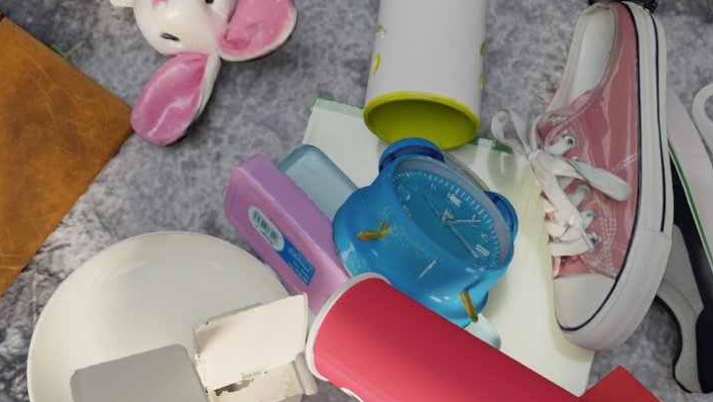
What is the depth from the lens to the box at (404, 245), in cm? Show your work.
Opposite edges: (226, 197), (513, 255)
True size across the line of sight ≈ 20.4 cm
Size in the image = √((513 − 226)² + (255 − 197)²) = 293 px
Focal length ≈ 930 px
Distance = focal length × true size ÷ size in the image = 930 × 20.4 ÷ 293 = 64.8 cm
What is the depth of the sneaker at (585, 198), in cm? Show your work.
Opposite edges: (593, 3), (607, 351)
True size across the line of sight ≈ 23.3 cm
Size in the image = √((607 − 593)² + (351 − 3)²) = 348 px
Distance = focal length × true size ÷ size in the image = 930 × 23.3 ÷ 348 = 62.3 cm
